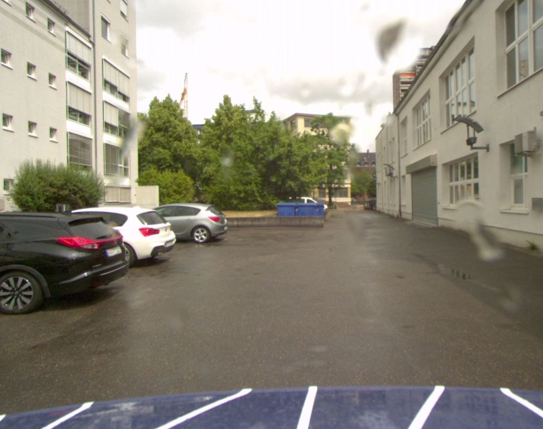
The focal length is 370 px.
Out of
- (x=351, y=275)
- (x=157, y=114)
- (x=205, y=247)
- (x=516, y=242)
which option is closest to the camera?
(x=351, y=275)

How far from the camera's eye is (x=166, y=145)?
4252 centimetres

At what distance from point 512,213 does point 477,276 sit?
4.74m

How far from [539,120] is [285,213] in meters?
16.3

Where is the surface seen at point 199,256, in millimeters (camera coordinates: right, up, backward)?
(-2063, -1274, -11845)

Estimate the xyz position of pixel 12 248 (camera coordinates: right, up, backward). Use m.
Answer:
(-3.62, -0.47, -5.85)

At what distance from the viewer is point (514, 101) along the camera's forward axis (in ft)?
32.4

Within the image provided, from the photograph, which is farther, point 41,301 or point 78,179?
point 78,179

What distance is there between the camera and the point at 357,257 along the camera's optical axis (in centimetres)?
1086

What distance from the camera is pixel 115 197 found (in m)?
29.7

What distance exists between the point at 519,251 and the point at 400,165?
19.8 meters

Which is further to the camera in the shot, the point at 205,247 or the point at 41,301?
the point at 205,247

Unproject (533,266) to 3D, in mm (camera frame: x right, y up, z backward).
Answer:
(6253, -1230, -8255)

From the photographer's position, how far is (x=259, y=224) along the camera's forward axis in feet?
63.9

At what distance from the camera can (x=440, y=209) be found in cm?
1789

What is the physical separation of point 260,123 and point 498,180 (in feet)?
69.2

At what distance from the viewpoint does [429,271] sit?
851 centimetres

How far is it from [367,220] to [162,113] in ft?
91.9

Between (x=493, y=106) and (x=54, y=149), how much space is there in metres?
22.5

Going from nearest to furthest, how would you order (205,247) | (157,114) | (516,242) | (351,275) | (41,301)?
(41,301)
(351,275)
(516,242)
(205,247)
(157,114)

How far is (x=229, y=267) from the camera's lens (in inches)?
381

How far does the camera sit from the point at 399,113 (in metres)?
27.8

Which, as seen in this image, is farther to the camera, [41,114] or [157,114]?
[157,114]
